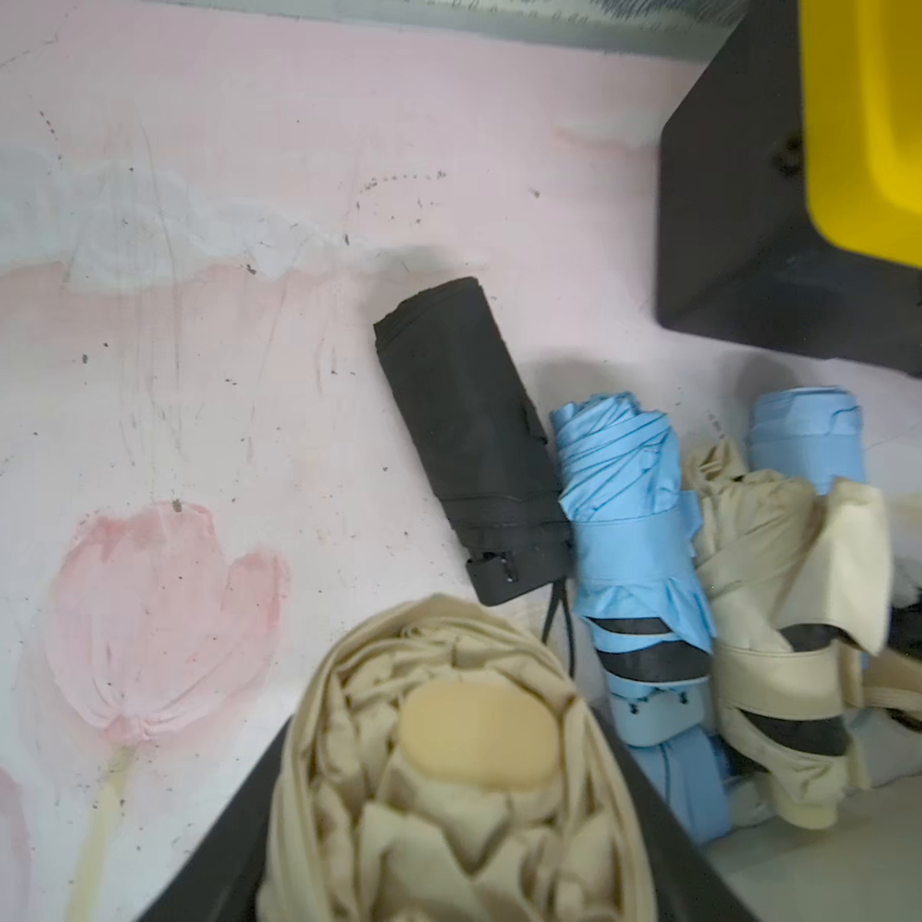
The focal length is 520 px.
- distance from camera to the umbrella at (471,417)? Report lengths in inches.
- Around 10.2 in
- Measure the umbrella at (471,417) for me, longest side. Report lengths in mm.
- Around 152 mm
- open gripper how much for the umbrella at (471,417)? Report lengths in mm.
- Around 63 mm
